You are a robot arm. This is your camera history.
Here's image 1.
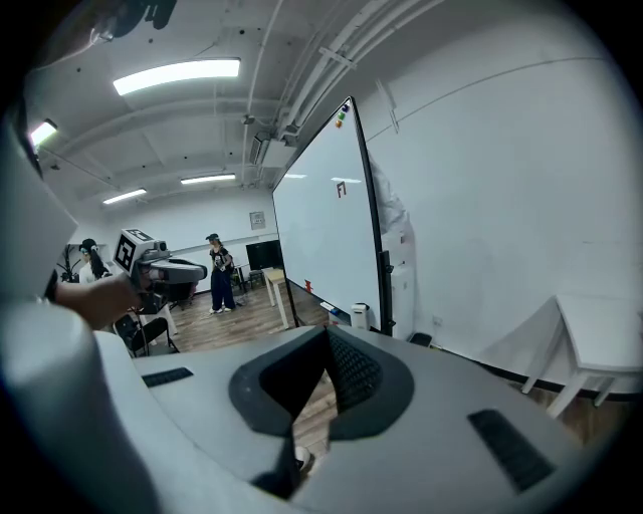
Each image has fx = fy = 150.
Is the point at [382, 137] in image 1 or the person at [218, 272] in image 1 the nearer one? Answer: the point at [382, 137] in image 1
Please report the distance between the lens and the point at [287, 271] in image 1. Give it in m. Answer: 1.49 metres
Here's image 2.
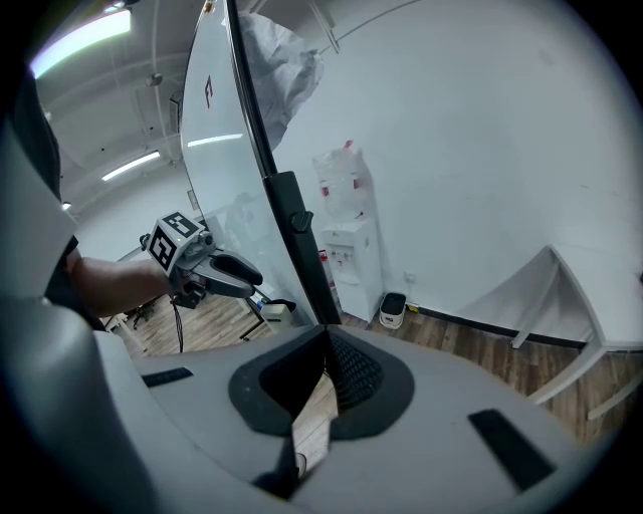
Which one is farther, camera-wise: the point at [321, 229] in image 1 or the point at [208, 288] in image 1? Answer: the point at [208, 288] in image 1
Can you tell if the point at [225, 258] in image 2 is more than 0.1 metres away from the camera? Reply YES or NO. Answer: YES
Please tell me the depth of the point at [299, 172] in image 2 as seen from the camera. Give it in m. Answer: 1.28 metres
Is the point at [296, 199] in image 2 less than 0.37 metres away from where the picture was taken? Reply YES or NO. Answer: YES
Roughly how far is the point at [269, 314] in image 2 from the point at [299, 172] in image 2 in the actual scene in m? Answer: 1.34 metres
